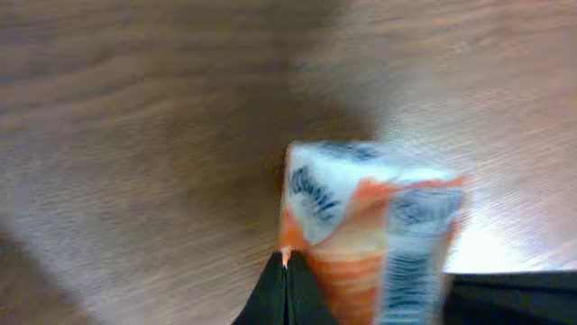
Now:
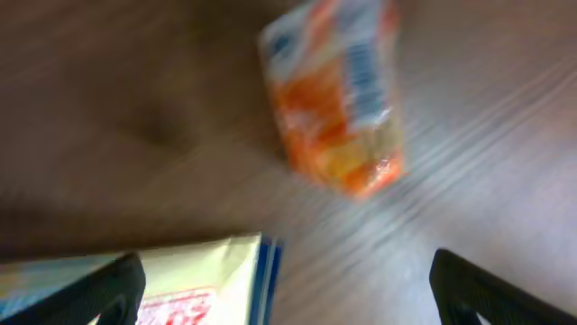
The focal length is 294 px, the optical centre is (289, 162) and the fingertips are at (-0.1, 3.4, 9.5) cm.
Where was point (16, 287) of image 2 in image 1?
out of view
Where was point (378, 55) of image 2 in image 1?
[431, 274]
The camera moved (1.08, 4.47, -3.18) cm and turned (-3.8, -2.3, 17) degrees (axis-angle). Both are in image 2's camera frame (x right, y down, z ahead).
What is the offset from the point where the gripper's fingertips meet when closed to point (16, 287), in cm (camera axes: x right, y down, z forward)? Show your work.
Match in image 1: out of view, so can't triangulate
Depth ≈ 10.2 cm
Right of the camera = (x - centre x) · depth / focal length = (16 - 289) · 10.2 / 294 = -9.5 cm
Down from the camera = (y - centre y) · depth / focal length = (287 - 162) · 10.2 / 294 = 4.3 cm
Offset = (right, down, depth) - fingertips = (-9.5, 4.3, 10.2) - (-0.1, 3.4, 9.5) = (-9.4, 0.9, 0.7) cm
Between the fingers? no
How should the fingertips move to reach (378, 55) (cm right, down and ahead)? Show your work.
Match in image 1: (431, 274)
Lens distortion: small
With the camera's turn undone = (431, 274) rotated by (3.8, 2.3, -17) degrees = (467, 207)
Shift in y = 207 - 55 = 152 px
Pixels from centre = 207 - 162 = 45 px
Depth = (focal length · move down - pixels from centre · move ahead) / shift = (294 · 4.47 - 45 · (-3.18)) / 152 = (1314.18 - (-143.1)) / 152 = 1457.28 / 152 = 9.6 cm
Right of the camera = (x - centre x) · depth / focal length = (378 - 289) · 9.6 / 294 = 2.9 cm
Down from the camera = (y - centre y) · depth / focal length = (55 - 162) · 9.6 / 294 = -3.5 cm
Offset = (right, down, depth) - fingertips = (2.9, -3.5, 9.6) - (-0.1, 3.4, 9.5) = (3.0, -6.9, 0.1) cm
Between the fingers? no
